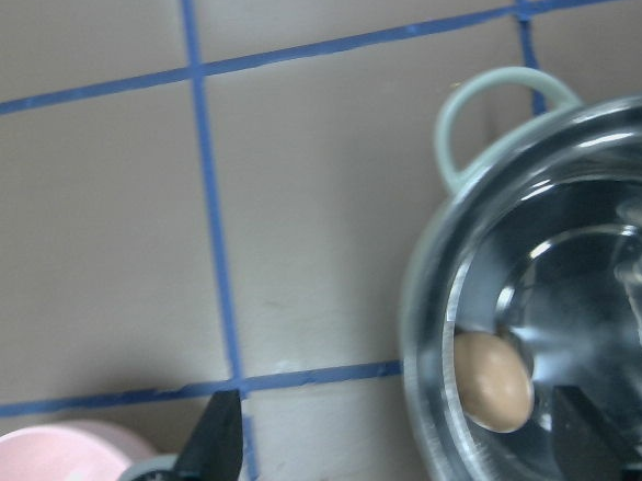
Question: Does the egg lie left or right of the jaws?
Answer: right

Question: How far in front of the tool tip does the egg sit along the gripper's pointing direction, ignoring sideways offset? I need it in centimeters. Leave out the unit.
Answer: 13.2

